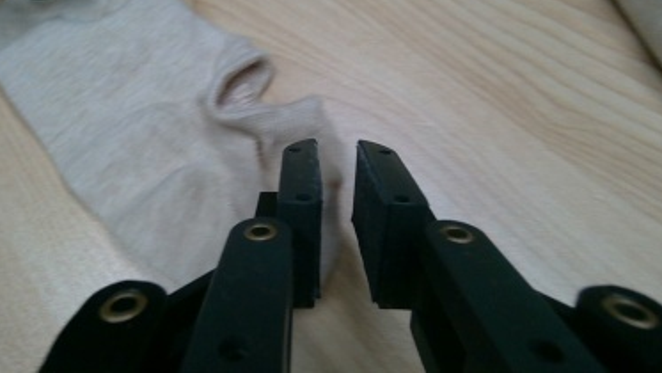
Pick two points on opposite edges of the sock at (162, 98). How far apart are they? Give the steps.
Real size ≈ 8.1 cm
Edge pixels: (59, 169), (247, 41)
Apparent size = √((247 − 59)² + (169 − 41)²) = 227 px
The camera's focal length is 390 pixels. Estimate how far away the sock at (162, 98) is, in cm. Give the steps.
Distance = focal length × real size / apparent size = 390 × 8.1 / 227 = 13.9 cm
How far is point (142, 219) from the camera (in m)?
0.12
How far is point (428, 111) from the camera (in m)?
0.14
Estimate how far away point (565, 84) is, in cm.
14.2
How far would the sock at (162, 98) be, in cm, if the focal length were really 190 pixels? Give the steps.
Distance = focal length × real size / apparent size = 190 × 8.1 / 227 = 6.8 cm
